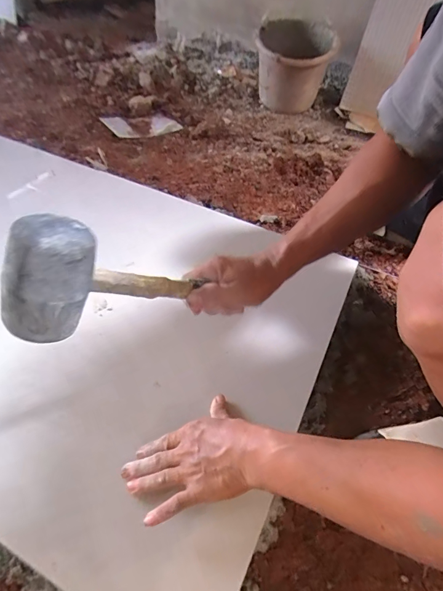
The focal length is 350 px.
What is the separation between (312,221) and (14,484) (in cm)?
44.1

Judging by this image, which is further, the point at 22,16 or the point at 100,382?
the point at 22,16

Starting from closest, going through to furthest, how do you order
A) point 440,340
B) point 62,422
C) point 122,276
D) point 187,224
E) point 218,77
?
1. point 440,340
2. point 122,276
3. point 62,422
4. point 187,224
5. point 218,77

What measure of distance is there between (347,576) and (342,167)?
890 mm

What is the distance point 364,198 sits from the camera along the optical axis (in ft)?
1.238

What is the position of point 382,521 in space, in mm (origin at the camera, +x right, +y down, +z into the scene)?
(104, 146, 227)

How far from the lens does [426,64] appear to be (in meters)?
0.300

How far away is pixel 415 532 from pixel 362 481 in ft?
0.131

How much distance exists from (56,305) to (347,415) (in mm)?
418

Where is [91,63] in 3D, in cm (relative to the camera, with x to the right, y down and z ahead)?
(-46.2, -82.6, 124.8)

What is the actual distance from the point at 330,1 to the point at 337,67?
195 mm

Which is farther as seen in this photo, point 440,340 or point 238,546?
point 238,546

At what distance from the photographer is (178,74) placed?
124.1 cm

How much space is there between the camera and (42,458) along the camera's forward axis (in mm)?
407

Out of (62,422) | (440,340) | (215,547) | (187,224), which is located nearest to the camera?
(440,340)

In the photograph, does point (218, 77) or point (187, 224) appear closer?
point (187, 224)

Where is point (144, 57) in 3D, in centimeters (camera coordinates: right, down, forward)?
(-27.9, -86.7, 127.6)

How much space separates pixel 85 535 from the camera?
360 millimetres

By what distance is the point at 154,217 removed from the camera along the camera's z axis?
2.332ft

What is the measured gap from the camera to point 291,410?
466mm

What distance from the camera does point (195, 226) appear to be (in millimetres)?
700

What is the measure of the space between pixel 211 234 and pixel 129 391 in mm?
352

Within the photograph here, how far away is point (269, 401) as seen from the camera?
479mm
